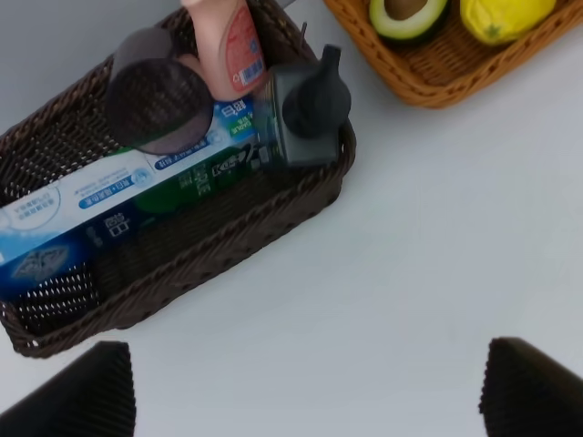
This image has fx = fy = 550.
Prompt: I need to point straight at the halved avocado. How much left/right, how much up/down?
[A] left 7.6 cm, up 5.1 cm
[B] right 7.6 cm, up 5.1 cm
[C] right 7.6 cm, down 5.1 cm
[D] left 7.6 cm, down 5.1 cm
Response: [B]

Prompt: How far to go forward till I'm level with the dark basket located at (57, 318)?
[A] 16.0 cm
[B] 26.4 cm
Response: [B]

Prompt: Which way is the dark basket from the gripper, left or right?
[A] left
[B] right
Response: [A]

